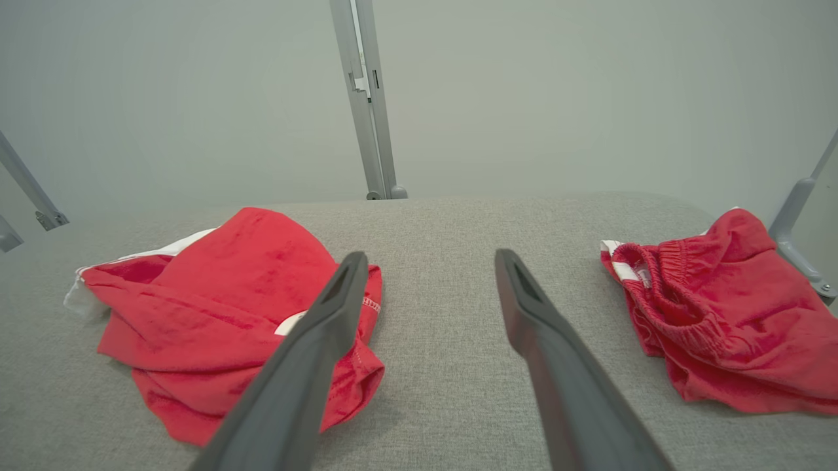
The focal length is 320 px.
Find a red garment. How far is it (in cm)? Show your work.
Location: (691, 272)
Opposite edges: (706, 235), (750, 412)
Apparent size = √((750 − 706)² + (412 − 235)²) = 182 px
Physical size ≈ 12.3 cm
Distance from the camera = focal length × physical size / apparent size = 320 × 12.3 / 182 = 21.6 cm
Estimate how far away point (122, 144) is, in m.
0.783
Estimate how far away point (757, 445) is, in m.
0.176
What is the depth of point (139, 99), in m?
0.715
